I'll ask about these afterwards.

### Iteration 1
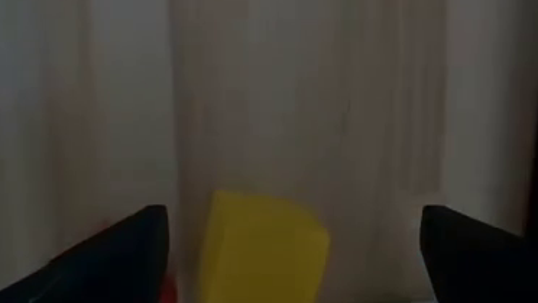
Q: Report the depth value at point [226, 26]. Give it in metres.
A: 0.145 m
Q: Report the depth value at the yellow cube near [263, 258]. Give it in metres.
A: 0.131 m
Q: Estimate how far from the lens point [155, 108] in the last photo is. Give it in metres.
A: 0.145 m

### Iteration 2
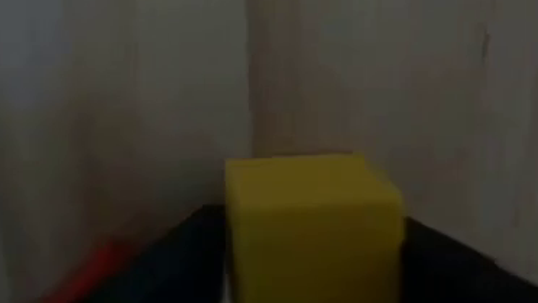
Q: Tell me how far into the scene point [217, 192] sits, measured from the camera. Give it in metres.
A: 0.108 m

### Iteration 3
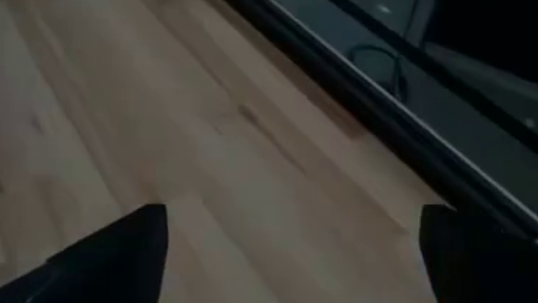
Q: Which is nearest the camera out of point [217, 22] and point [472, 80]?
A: point [217, 22]
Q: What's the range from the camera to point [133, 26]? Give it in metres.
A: 0.417 m
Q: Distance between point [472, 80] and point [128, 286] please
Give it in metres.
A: 1.745 m
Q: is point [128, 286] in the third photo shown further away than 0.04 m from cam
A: yes

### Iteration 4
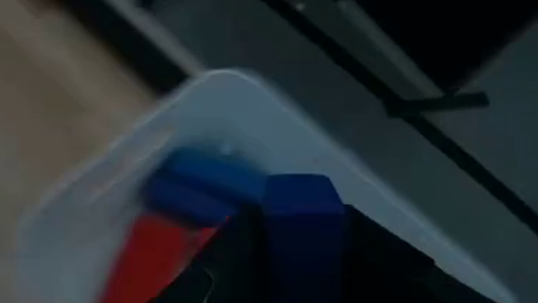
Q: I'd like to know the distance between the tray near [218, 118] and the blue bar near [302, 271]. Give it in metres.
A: 0.171 m
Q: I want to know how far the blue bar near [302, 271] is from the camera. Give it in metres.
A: 0.087 m
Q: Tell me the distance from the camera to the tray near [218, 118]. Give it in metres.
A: 0.250 m
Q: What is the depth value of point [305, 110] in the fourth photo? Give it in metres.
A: 1.471 m
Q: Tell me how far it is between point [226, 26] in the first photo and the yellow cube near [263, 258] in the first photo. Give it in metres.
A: 0.071 m
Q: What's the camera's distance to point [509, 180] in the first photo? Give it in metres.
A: 0.181 m
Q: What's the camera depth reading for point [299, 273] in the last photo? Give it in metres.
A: 0.087 m
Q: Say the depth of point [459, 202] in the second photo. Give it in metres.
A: 0.121 m
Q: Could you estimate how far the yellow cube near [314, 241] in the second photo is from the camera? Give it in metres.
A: 0.082 m
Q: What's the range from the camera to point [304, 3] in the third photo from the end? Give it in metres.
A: 0.102 m
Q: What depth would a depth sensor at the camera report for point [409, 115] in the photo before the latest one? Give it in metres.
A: 0.338 m
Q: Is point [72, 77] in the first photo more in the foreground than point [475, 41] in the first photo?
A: yes
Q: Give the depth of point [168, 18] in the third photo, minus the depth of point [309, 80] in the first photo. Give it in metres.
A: 0.272 m
